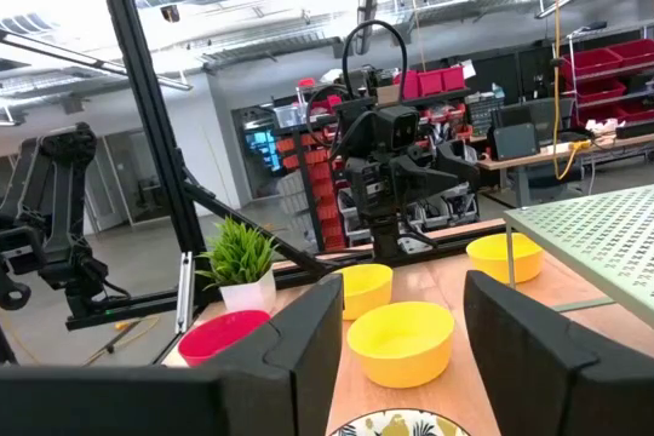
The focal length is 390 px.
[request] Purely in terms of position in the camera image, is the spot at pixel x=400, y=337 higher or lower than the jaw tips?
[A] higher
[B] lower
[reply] B
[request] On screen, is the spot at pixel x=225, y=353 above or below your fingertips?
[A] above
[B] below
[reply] B
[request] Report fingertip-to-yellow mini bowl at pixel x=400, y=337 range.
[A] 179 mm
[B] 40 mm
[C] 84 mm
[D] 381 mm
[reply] D
